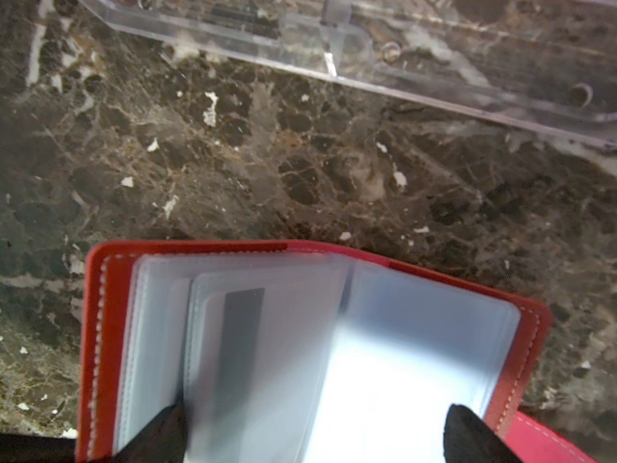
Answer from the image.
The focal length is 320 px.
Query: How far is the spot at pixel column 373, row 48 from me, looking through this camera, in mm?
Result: Its depth is about 115 mm.
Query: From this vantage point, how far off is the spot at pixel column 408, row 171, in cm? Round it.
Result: About 12 cm.
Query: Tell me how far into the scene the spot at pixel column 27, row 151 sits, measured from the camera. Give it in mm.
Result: About 156 mm.
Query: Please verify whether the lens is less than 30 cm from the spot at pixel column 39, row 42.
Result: Yes.
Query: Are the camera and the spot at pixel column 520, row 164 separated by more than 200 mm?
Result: No.
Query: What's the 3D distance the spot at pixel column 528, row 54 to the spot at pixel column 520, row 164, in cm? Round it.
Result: Close to 3 cm.
